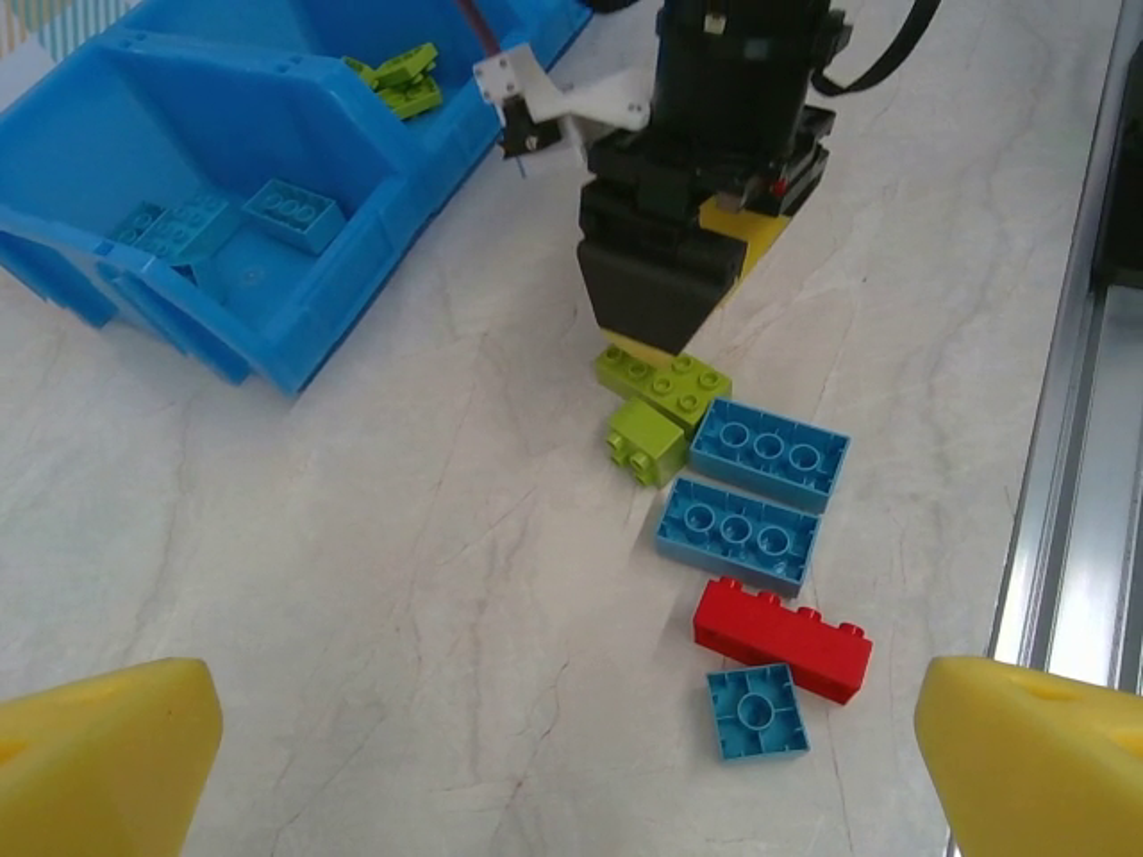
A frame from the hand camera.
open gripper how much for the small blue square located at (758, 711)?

About 3.1 centimetres.

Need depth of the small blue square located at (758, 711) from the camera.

26.5 centimetres or so.

